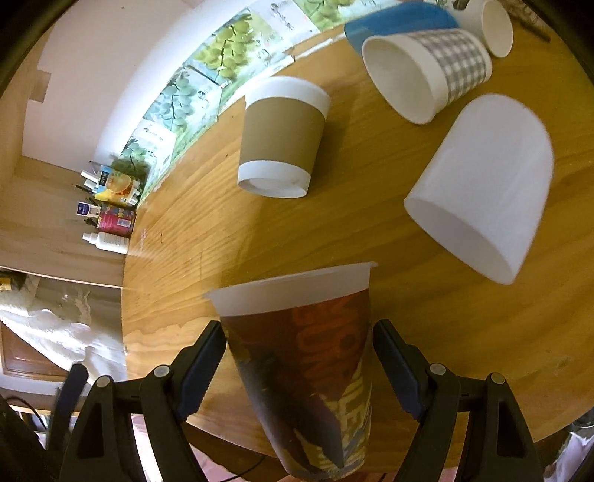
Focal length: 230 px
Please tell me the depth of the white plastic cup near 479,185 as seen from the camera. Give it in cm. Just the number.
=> 6.3
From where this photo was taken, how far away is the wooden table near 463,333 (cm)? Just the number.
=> 10.0
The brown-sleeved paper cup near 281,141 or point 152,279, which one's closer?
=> brown-sleeved paper cup near 281,141
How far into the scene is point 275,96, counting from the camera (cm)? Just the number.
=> 12.7
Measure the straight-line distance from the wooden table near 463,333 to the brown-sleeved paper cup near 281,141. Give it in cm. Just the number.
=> 16.1
